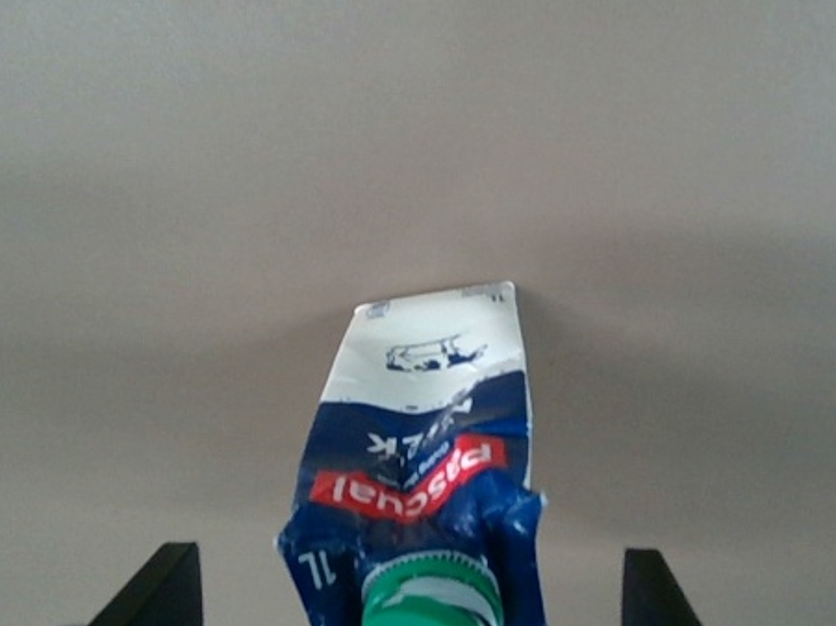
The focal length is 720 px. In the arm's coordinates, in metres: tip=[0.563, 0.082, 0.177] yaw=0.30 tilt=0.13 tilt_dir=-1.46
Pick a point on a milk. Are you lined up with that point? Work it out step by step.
Milk: pixel (427, 434)
Where the gripper would land: (418, 565)
Error right in the image: about -0.001 m
Error up in the image: about 0.011 m
Image right, in the arm's axes = (cos(yaw), sin(yaw)) = (cos(0.30), sin(0.30)) = (0.955, 0.296)
Image up, in the arm's axes = (-sin(yaw), cos(yaw)) = (-0.296, 0.955)
Move = error right * image right + error up * image up = -0.001 * (0.955, 0.296) + 0.011 * (-0.296, 0.955) = (-0.004, 0.010) m
Target = tip + move = (0.563, 0.082) + (-0.004, 0.010) = (0.559, 0.092) m
Distance to move = sqrt((-0.004)^2 + 0.010^2) = 0.011 m
Lined up (within 0.02 m)? 0.011 < 0.02, so yes
